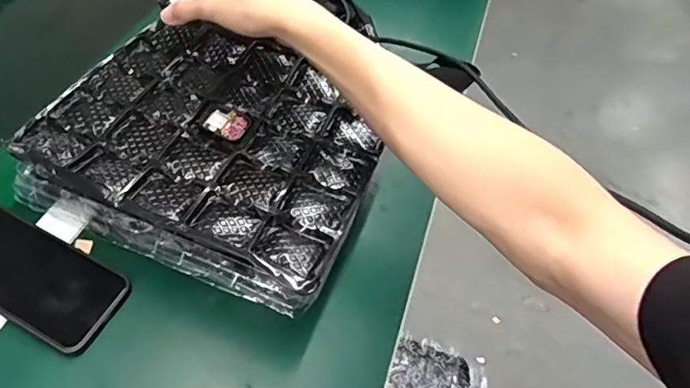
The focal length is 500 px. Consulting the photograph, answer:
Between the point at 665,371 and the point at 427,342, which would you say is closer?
the point at 665,371

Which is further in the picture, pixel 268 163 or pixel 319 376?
pixel 268 163

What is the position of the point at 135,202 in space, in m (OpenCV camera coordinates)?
(-0.166, 0.006, 0.376)

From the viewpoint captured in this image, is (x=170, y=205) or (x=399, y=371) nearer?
(x=170, y=205)

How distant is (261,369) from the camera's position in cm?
38.9

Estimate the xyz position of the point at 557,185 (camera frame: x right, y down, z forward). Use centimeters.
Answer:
(14.2, -0.5, 38.1)

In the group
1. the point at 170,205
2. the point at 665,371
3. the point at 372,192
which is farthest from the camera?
the point at 372,192

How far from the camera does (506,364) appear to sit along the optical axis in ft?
4.121

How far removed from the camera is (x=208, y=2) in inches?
17.22

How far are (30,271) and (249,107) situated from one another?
0.809ft

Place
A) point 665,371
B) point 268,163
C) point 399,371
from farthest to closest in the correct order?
point 399,371, point 268,163, point 665,371

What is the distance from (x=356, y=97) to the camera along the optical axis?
0.425 m

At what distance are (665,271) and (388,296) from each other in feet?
0.706

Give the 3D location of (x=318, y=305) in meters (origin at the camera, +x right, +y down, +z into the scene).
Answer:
(-0.025, 0.097, 0.436)

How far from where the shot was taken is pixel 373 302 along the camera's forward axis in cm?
45.6

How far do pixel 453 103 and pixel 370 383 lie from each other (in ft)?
0.748

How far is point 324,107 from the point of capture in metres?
0.497

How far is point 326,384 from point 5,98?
4.262 ft

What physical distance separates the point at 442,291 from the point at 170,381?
40.74 inches

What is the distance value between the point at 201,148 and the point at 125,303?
14.9 cm

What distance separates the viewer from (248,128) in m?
0.461

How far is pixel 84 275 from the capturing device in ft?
1.284

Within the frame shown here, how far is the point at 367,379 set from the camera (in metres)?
0.407
